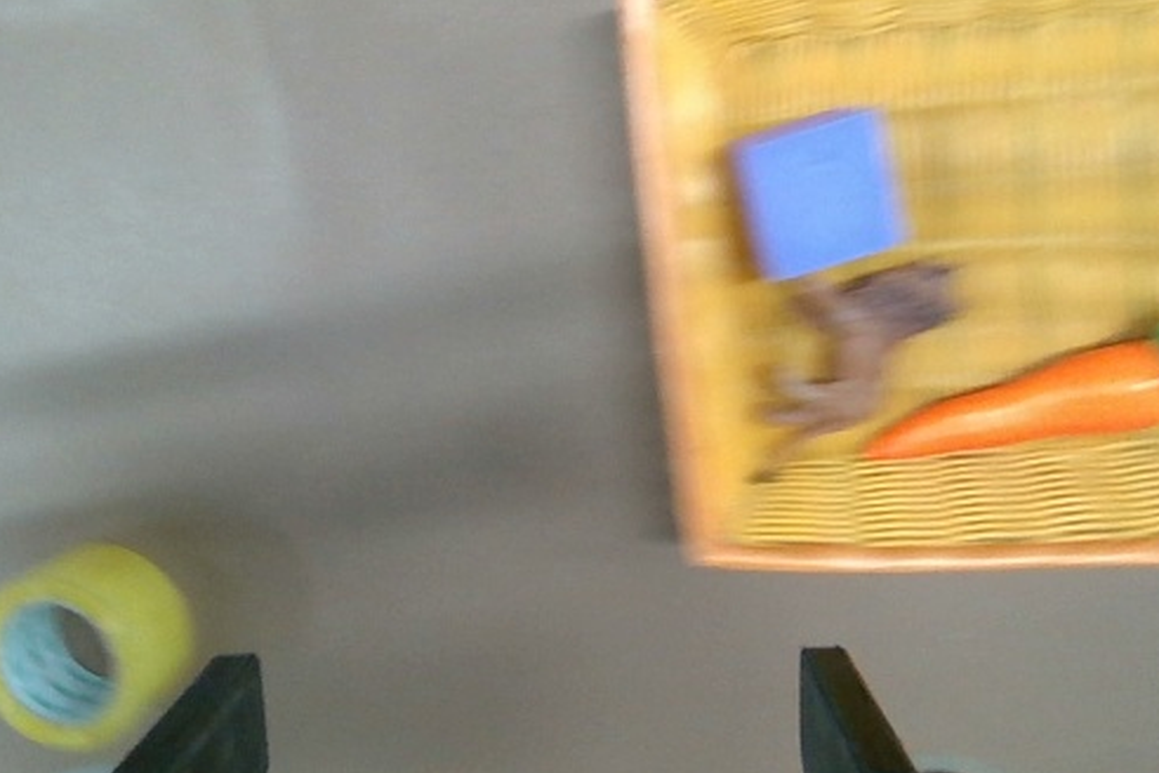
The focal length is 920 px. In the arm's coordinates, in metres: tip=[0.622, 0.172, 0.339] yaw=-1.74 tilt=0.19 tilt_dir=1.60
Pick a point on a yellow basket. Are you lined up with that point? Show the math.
Yellow basket: at (1054, 57)
Spot straight below the gripper: (672, 375)
Gap right in the picture ~ 0.177 m
Gap up in the picture ~ 0.146 m
Picture right, in the arm's axes = (cos(yaw), sin(yaw)) = (cos(-1.74), sin(-1.74)) = (-0.168, -0.986)
Picture up, in the arm's axes = (-sin(yaw), cos(yaw)) = (0.986, -0.168)
Move = gap right * picture right + gap up * picture up = 0.177 * (-0.168, -0.986) + 0.146 * (0.986, -0.168) = (0.114, -0.199) m
New position = tip + move = (0.622, 0.172) + (0.114, -0.199) = (0.736, -0.027) m
Distance to move = sqrt(0.114**2 + (-0.199)**2) = 0.229 m
Lined up (within 0.02 m)? 0.229 >= 0.02, so no
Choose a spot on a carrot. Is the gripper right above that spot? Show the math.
Carrot: at (1117, 387)
Spot straight below the gripper: (672, 375)
Gap right in the picture ~ 0.206 m
Gap up in the picture ~ -0.010 m
Picture right, in the arm's axes = (cos(yaw), sin(yaw)) = (cos(-1.74), sin(-1.74)) = (-0.168, -0.986)
Picture up, in the arm's axes = (-sin(yaw), cos(yaw)) = (0.986, -0.168)
Move = gap right * picture right + gap up * picture up = 0.206 * (-0.168, -0.986) + (-0.010) * (0.986, -0.168) = (-0.044, -0.201) m
New position = tip + move = (0.622, 0.172) + (-0.044, -0.201) = (0.578, -0.029) m
Distance to move = sqrt((-0.044)**2 + (-0.201)**2) = 0.206 m
Lined up (within 0.02 m)? 0.206 >= 0.02, so no
